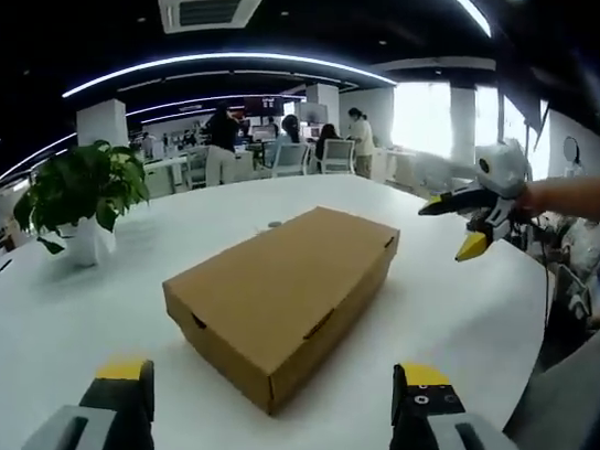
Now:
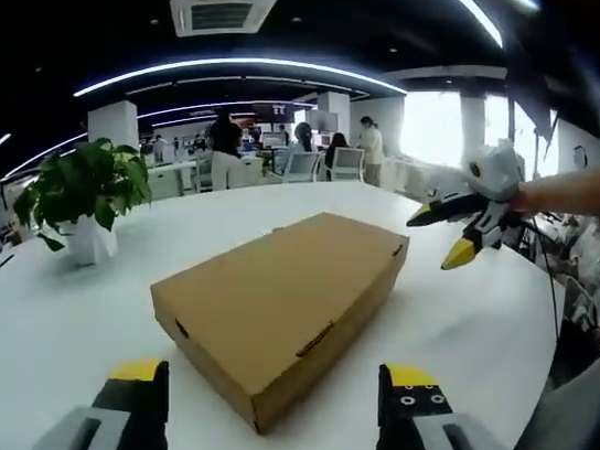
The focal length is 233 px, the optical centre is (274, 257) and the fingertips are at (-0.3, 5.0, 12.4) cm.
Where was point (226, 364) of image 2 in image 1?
[242, 349]
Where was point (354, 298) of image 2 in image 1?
[352, 285]
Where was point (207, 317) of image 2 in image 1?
[220, 309]
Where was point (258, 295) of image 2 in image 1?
[266, 287]
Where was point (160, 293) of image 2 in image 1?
[173, 289]
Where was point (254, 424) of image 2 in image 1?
[266, 403]
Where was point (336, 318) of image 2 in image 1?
[337, 303]
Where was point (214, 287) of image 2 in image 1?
[224, 282]
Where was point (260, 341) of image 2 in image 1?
[271, 327]
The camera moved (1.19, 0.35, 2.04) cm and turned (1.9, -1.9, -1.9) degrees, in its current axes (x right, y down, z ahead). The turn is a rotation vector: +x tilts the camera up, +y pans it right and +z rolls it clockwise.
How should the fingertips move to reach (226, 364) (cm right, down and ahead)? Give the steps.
Same point in image 1: (242, 349)
Lens distortion: too large to triangulate
Estimated depth ~ 13.3 cm
Right of the camera ~ -3.0 cm
Down from the camera ~ 6.7 cm
From the fingertips = (right, down, depth) - fingertips = (-3.0, 6.7, 13.3) - (-0.3, 5.0, 12.4) = (-2.7, 1.7, 0.9) cm
Between the fingers? maybe
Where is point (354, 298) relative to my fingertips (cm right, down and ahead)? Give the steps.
Same point in image 1: (352, 285)
Lens distortion: small
With the camera's turn undone = (352, 285) rotated by (-1.9, 1.9, 1.9) degrees = (360, 296)
Shift in x = 360 - 354 = 6 px, too small to triangulate
Estimated depth ~ 18.6 cm
Right of the camera ~ 6.8 cm
Down from the camera ~ 3.4 cm
From the fingertips = (right, down, depth) - fingertips = (6.8, 3.4, 18.6) - (-0.3, 5.0, 12.4) = (7.1, -1.6, 6.2) cm
Between the fingers? no
